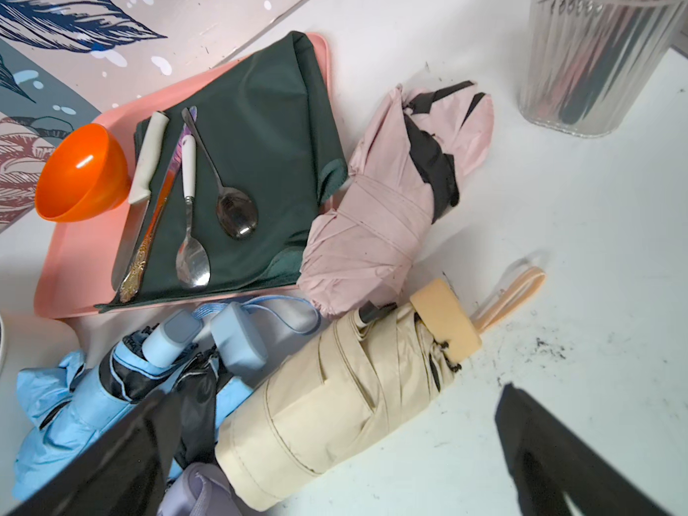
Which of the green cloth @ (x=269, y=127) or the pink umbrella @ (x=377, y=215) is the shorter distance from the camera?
Closer: the pink umbrella
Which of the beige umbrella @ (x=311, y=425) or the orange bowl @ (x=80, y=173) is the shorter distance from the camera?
Closer: the beige umbrella
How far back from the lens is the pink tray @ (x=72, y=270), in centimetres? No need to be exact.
Looks like 40 centimetres.
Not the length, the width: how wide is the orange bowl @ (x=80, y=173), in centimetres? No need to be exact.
Roughly 12 centimetres.
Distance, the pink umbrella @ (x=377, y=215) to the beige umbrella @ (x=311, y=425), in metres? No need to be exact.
Looks like 0.12 metres.
